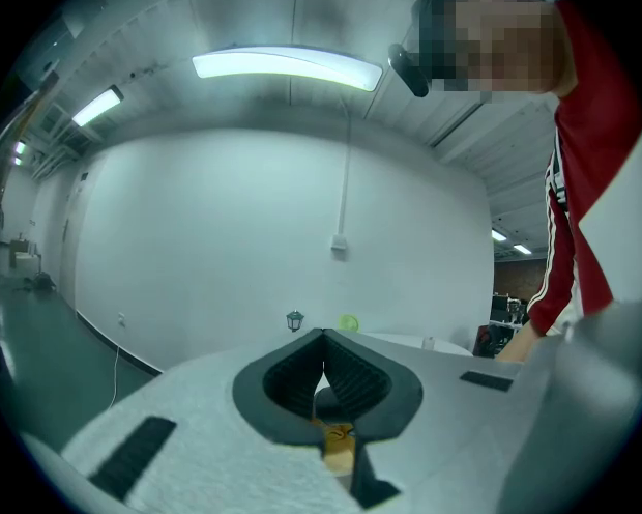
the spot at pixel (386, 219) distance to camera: 111.9 cm
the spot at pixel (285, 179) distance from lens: 105.1 cm
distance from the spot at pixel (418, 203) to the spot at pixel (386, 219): 39.1 cm
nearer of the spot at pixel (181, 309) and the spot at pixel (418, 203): the spot at pixel (181, 309)
